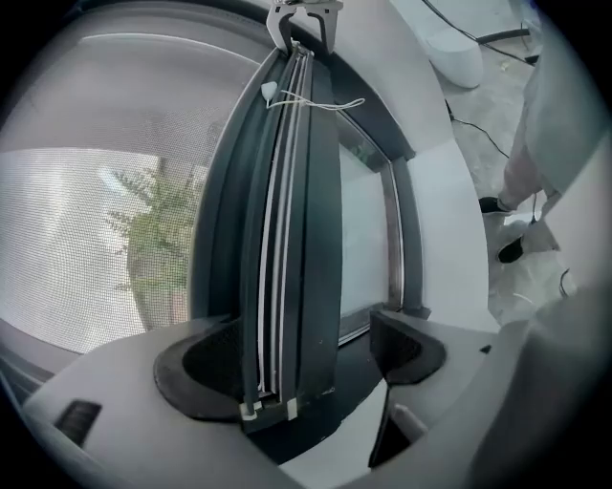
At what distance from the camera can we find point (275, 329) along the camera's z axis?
109 millimetres

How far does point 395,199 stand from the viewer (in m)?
0.596

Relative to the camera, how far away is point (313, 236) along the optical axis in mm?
153

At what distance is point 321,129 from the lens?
18.7cm

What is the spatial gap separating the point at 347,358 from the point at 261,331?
211mm

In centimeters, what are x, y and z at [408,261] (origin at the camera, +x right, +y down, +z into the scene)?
(43.5, 7.3, 54.6)

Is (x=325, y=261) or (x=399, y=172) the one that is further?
(x=399, y=172)

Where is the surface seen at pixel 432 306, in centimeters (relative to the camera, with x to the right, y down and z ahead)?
(52.1, 25.8, 46.3)

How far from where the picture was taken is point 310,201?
0.155 metres

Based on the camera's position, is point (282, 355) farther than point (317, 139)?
No

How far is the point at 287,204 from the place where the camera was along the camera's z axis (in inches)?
4.95

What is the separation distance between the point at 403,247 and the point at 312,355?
60.7cm

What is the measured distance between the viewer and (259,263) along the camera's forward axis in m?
0.120

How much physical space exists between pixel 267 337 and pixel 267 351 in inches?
0.58

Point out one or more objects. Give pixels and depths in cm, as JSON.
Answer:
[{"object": "bar", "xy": [286, 239], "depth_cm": 12.0}]

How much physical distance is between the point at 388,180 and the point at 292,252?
717mm

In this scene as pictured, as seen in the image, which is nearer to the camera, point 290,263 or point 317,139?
point 290,263

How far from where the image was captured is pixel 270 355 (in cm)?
10.7
